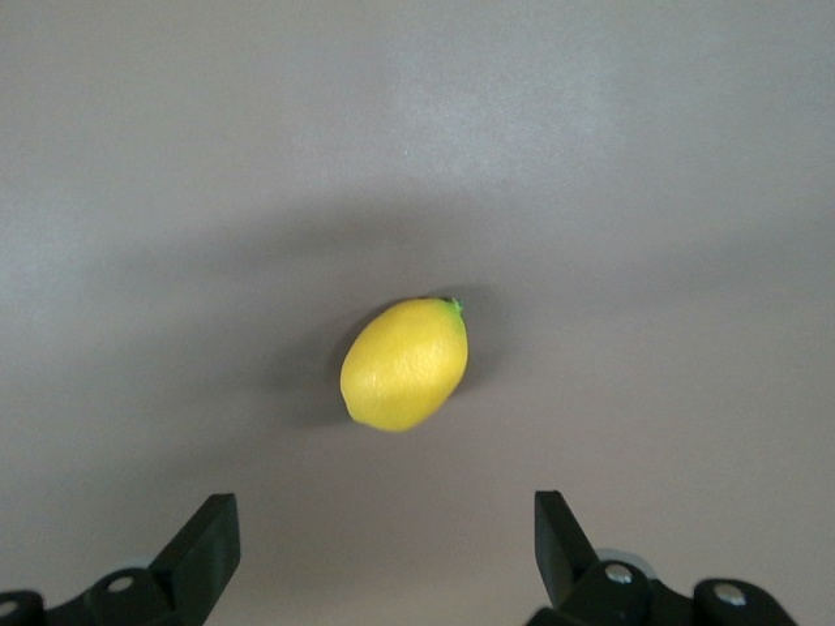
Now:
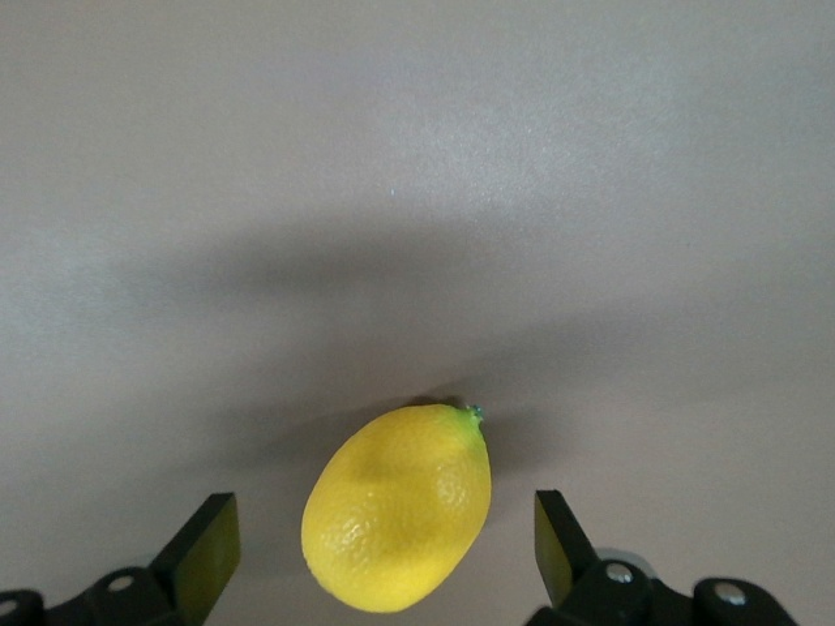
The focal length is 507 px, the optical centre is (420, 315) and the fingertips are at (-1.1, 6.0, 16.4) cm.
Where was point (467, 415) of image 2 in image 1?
[453, 305]
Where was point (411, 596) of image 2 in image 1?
[413, 419]
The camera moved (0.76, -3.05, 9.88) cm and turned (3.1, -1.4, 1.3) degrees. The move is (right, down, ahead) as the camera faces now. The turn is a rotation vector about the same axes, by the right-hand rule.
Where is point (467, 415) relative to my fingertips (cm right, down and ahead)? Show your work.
In image 1: (453, 305)
Lens distortion: small
With the camera's turn undone = (453, 305) rotated by (-3.1, 1.4, -1.3) degrees = (466, 332)
Disparity in y = 332 - 415 = -83 px
Pixels from centre = 332 - 315 = 17 px
Depth = (focal length * move down - pixels from centre * move ahead) / disparity = (507 * (-3.05) - 17 * 9.88) / (-83) = (-1546.35 - 167.96) / (-83) = -1714.31 / (-83) = 20.7 cm
Right of the camera = (x - centre x) * depth / focal length = (467 - 420) * 20.7 / 507 = 1.9 cm
Down from the camera = (y - centre y) * depth / focal length = (415 - 315) * 20.7 / 507 = 4.1 cm
From the fingertips = (right, down, depth) - fingertips = (1.9, 4.1, 20.7) - (-1.1, 6.0, 16.4) = (3.0, -1.9, 4.3) cm
Would closing now pinch that exact spot? no
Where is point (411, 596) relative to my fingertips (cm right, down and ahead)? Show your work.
In image 1: (413, 419)
Lens distortion: small
With the camera's turn undone = (413, 419) rotated by (-3.1, 1.4, -1.3) degrees = (428, 448)
Disparity in y = 448 - 596 = -148 px
Pixels from centre = 448 - 315 = 133 px
Depth = (focal length * move down - pixels from centre * move ahead) / disparity = (507 * (-3.05) - 133 * 9.88) / (-148) = (-1546.35 - 1314.04) / (-148) = -2860.39 / (-148) = 19.3 cm
Right of the camera = (x - centre x) * depth / focal length = (411 - 420) * 19.3 / 507 = -0.3 cm
Down from the camera = (y - centre y) * depth / focal length = (596 - 315) * 19.3 / 507 = 10.7 cm
From the fingertips = (right, down, depth) - fingertips = (-0.3, 10.7, 19.3) - (-1.1, 6.0, 16.4) = (0.8, 4.7, 2.9) cm
Would closing now pinch that exact spot? no
